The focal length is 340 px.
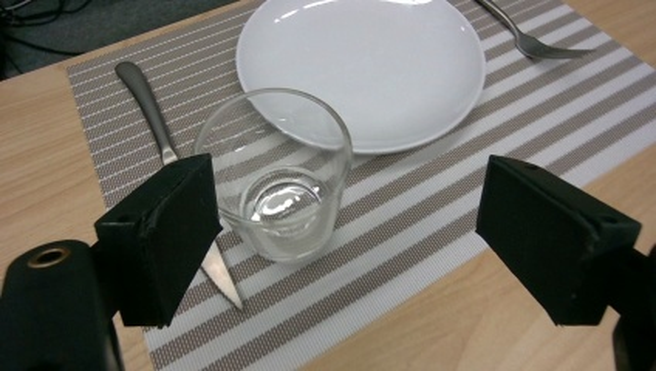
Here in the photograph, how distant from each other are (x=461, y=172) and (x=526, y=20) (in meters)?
0.189

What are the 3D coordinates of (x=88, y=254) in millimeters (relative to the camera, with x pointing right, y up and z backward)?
(-47, -13, -65)

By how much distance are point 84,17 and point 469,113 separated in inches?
66.31

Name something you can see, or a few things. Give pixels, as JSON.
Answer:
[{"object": "glass", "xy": [276, 175]}]

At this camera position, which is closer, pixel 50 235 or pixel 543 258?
pixel 543 258

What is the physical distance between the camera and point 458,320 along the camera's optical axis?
200 mm

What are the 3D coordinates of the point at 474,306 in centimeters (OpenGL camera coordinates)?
(8.9, -7.4, -20.3)

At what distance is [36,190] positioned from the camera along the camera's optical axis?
23.7cm

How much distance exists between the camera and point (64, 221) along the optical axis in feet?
0.746

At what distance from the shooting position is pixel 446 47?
286 millimetres

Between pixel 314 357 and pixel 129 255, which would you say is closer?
pixel 129 255

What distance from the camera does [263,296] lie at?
0.206 meters

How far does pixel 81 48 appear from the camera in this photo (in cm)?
129.1

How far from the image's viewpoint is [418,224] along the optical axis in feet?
0.742

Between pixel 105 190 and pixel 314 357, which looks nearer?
pixel 314 357

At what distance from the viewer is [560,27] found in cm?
31.4

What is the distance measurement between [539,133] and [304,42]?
0.206 m

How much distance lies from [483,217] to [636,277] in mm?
39
